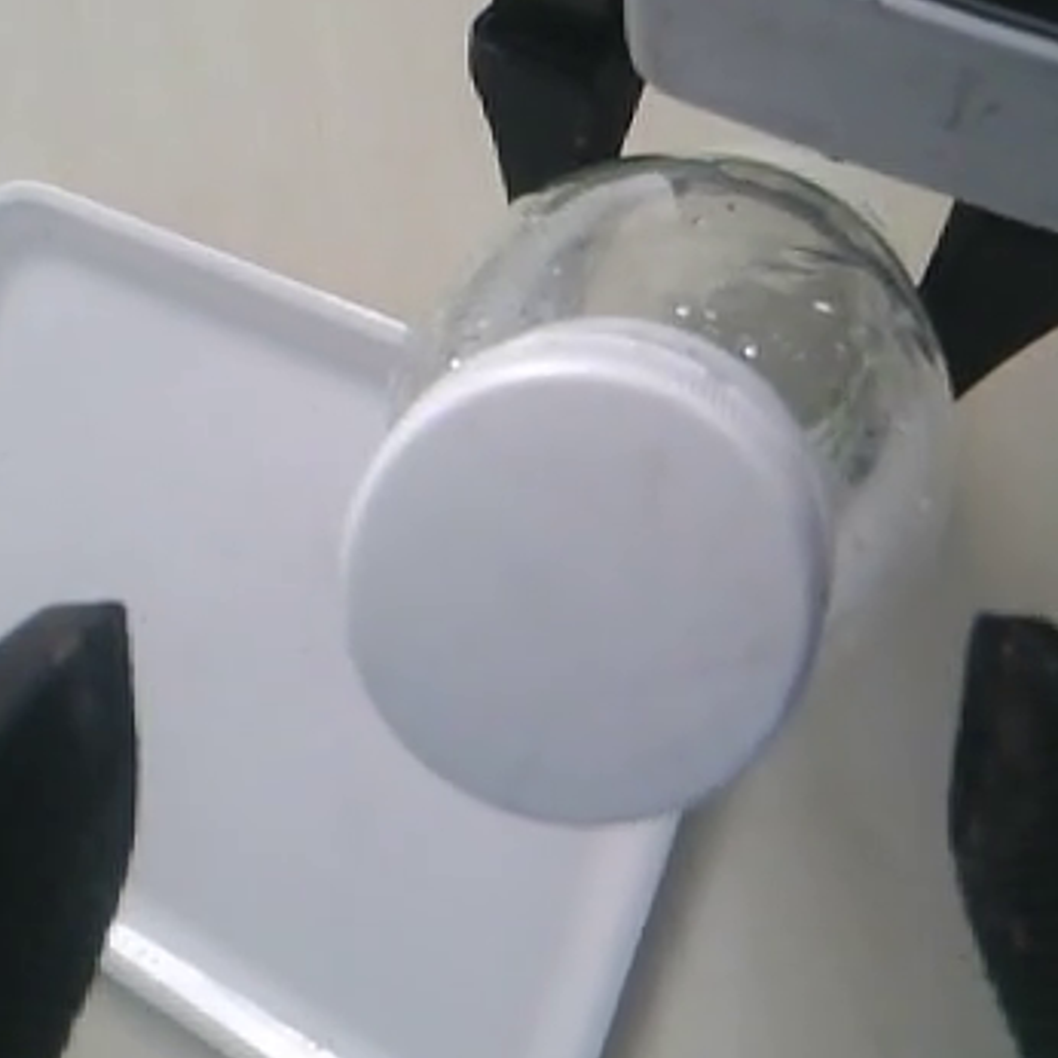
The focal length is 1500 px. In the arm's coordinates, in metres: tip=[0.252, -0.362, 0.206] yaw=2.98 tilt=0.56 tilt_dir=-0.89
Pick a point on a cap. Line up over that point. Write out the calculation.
Cap: at (588, 567)
Where the gripper would land: (575, 715)
Error right in the picture: about 0.001 m
Error up in the picture: about 0.012 m
Picture right, in the arm's axes = (cos(yaw), sin(yaw)) = (cos(2.98), sin(2.98)) = (-0.987, 0.161)
Picture up, in the arm's axes = (-sin(yaw), cos(yaw)) = (-0.161, -0.987)
Move = error right * picture right + error up * picture up = 0.001 * (-0.987, 0.161) + 0.012 * (-0.161, -0.987) = (-0.003, -0.012) m
Goal = tip + move = (0.252, -0.362) + (-0.003, -0.012) = (0.249, -0.374) m
Length of the move = sqrt((-0.003)^2 + (-0.012)^2) = 0.012 m
Already lined up (within 0.02 m)? 0.012 < 0.02, so yes
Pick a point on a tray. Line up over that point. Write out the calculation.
Tray: at (96, 515)
Where the gripper would land: (575, 715)
Error right in the picture: about -0.245 m
Error up in the picture: about -0.023 m, after correcting for the viewing angle (in raw pixels, the point is above the landing spot)
Picture right, in the arm's axes = (cos(yaw), sin(yaw)) = (cos(2.98), sin(2.98)) = (-0.987, 0.161)
Picture up, in the arm's axes = (-sin(yaw), cos(yaw)) = (-0.161, -0.987)
Move = error right * picture right + error up * picture up = -0.245 * (-0.987, 0.161) + (-0.023) * (-0.161, -0.987) = (0.246, -0.017) m
Goal = tip + move = (0.252, -0.362) + (0.246, -0.017) = (0.498, -0.379) m
Length of the move = sqrt(0.246^2 + (-0.017)^2) = 0.247 m
Already lined up (within 0.02 m)? 0.247 >= 0.02, so no
